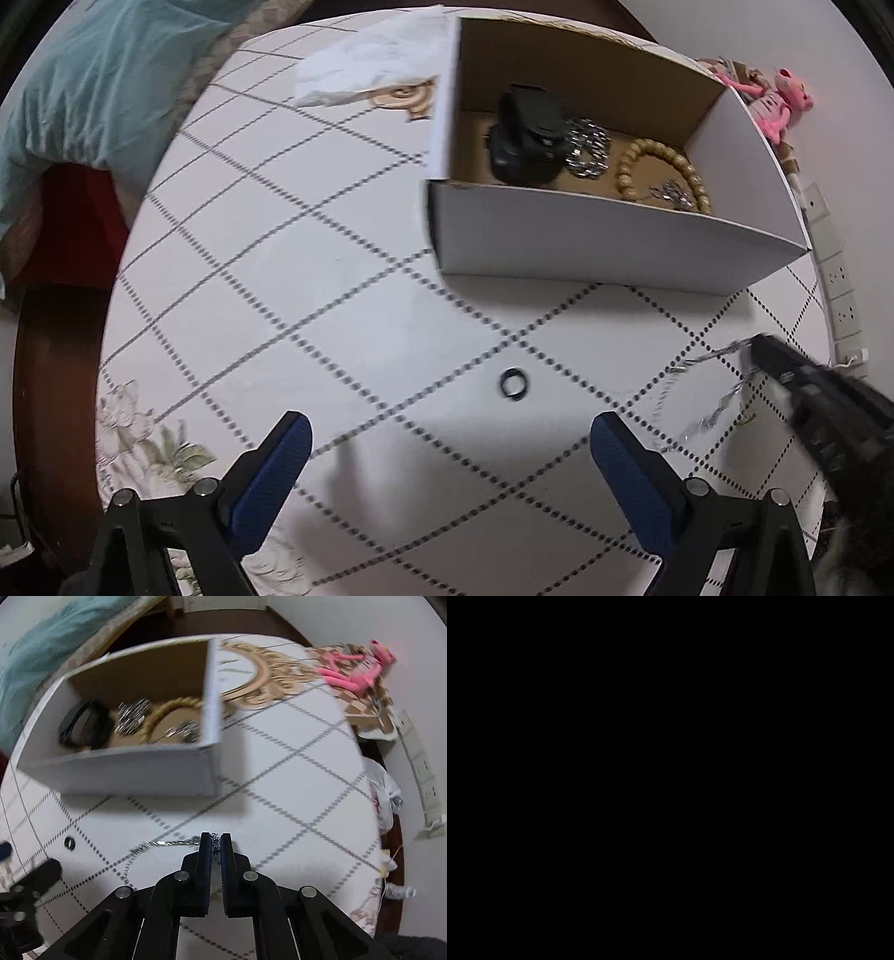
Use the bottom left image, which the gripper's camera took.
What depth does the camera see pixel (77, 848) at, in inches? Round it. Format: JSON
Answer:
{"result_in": 5}
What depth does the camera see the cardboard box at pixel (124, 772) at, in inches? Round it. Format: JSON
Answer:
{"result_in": 4}
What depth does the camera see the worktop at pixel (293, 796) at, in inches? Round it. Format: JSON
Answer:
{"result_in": 6}
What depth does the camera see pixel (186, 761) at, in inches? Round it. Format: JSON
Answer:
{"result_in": 4}
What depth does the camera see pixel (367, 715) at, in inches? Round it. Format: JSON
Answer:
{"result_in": 19}
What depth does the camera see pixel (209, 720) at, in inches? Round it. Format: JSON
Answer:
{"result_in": 3}
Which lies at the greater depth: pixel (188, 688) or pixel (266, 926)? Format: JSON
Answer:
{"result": "pixel (188, 688)"}
